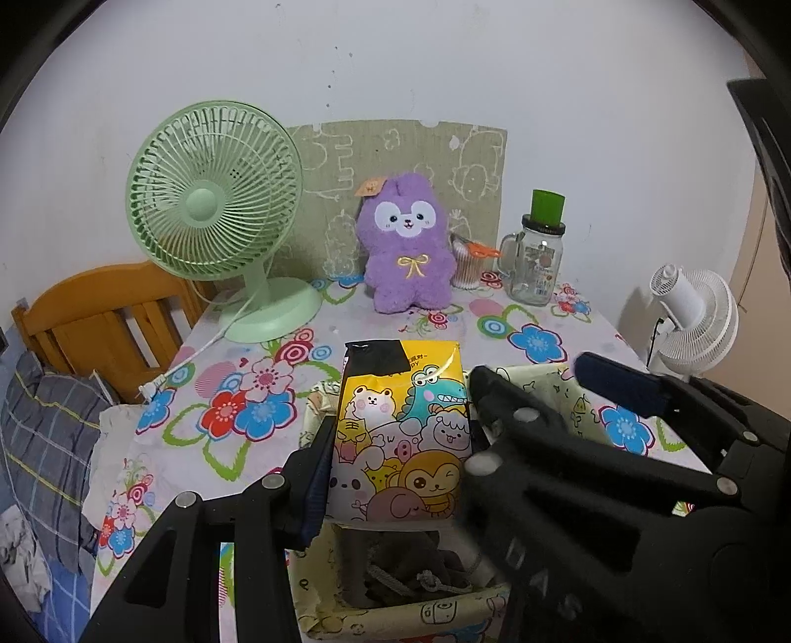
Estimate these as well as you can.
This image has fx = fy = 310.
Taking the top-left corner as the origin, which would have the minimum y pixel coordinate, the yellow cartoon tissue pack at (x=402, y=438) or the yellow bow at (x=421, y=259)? the yellow bow
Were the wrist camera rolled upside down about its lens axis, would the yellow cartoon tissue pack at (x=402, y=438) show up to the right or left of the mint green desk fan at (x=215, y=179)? left
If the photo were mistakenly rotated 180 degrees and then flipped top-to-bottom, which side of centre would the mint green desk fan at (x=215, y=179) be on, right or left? right
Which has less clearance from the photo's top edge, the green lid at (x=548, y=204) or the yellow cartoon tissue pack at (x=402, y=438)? the green lid
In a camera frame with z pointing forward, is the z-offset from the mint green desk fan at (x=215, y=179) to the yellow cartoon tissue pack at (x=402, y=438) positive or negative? negative
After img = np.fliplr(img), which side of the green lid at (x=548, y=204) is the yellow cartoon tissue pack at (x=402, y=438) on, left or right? right
